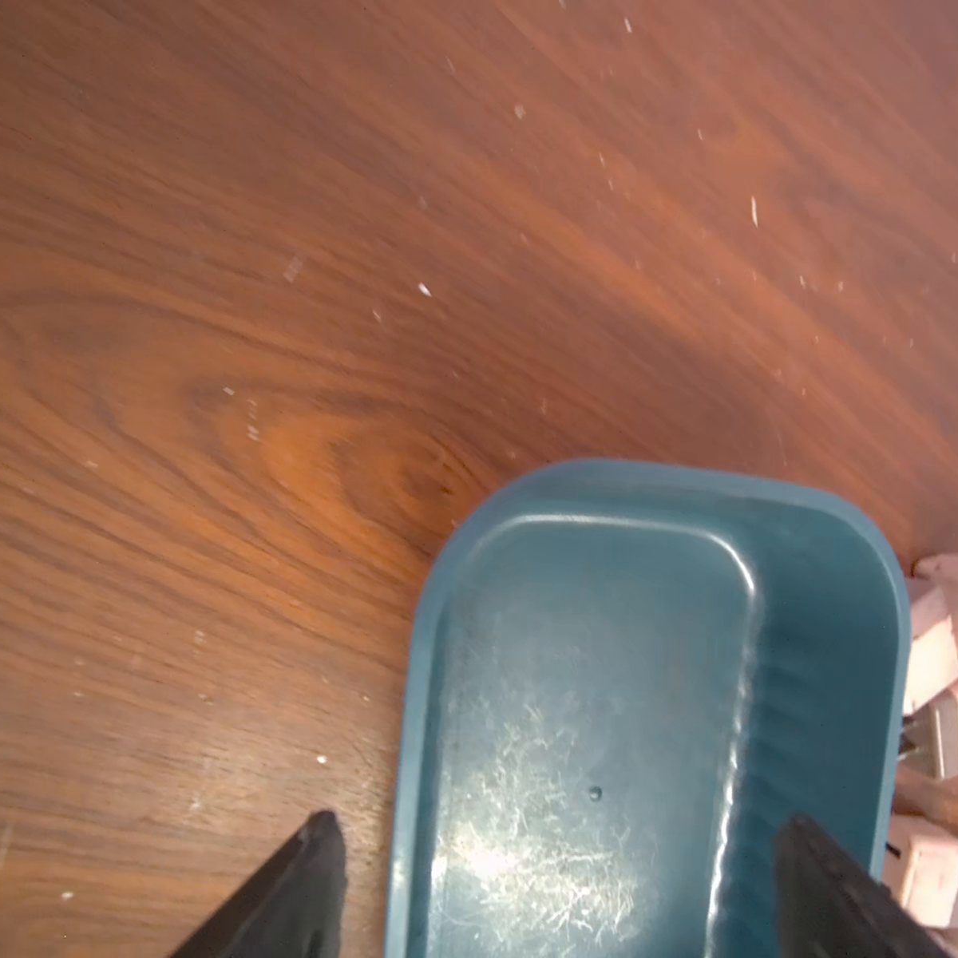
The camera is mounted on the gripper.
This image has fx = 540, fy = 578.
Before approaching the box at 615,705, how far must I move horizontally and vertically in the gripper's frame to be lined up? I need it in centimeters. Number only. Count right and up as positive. (2.6, -8.3)
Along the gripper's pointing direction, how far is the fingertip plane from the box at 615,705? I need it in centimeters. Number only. 9.7
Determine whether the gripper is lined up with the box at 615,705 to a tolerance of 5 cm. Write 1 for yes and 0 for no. 0
